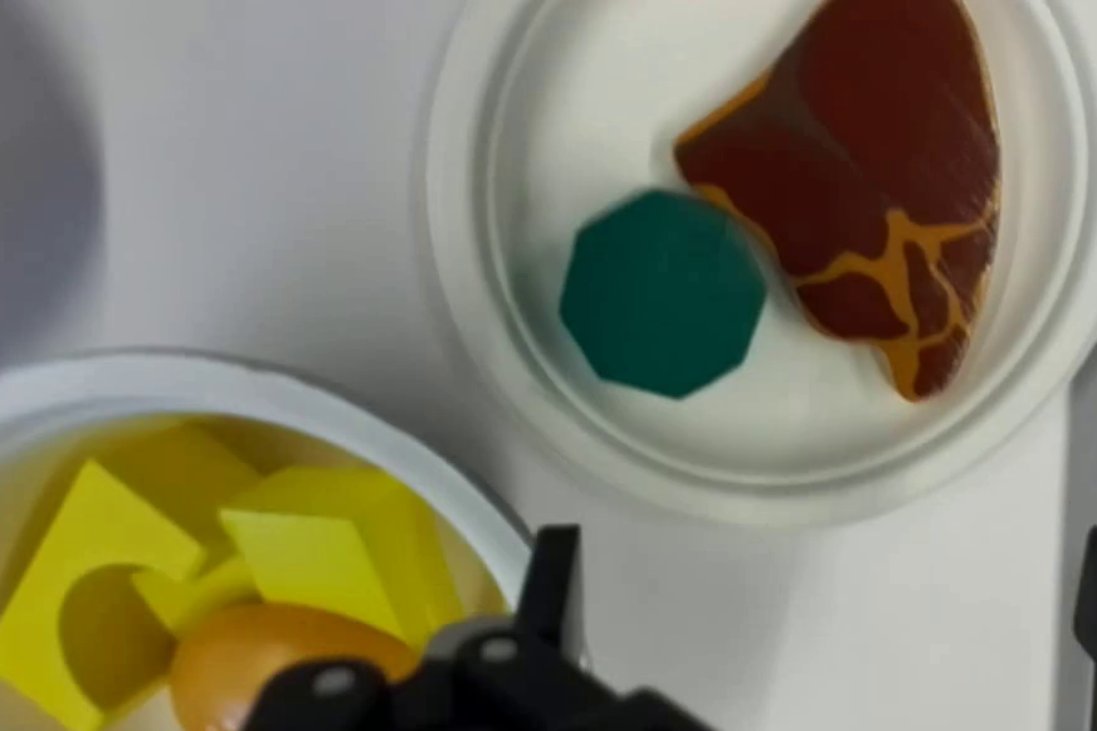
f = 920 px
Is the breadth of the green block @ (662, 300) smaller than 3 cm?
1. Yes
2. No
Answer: 2
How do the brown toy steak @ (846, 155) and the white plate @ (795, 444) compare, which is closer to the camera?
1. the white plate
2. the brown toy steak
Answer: 2
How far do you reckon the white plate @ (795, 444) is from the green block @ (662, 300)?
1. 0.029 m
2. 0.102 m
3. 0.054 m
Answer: 3
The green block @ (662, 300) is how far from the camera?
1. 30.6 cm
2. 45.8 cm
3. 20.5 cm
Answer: 3
